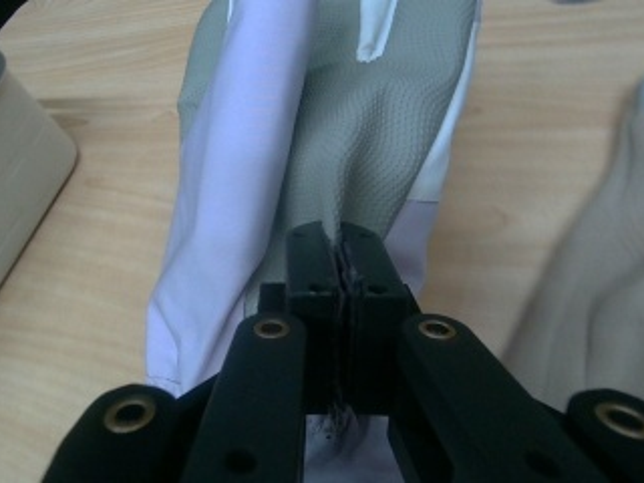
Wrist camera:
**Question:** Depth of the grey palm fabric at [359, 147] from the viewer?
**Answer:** approx. 108 mm

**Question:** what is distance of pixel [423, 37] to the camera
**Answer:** approx. 118 mm

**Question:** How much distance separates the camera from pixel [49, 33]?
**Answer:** approx. 414 mm

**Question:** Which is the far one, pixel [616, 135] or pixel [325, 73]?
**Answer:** pixel [616, 135]

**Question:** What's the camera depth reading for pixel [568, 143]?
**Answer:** approx. 205 mm

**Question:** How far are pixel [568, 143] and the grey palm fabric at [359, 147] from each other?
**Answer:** approx. 142 mm

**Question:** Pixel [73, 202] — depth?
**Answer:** approx. 273 mm

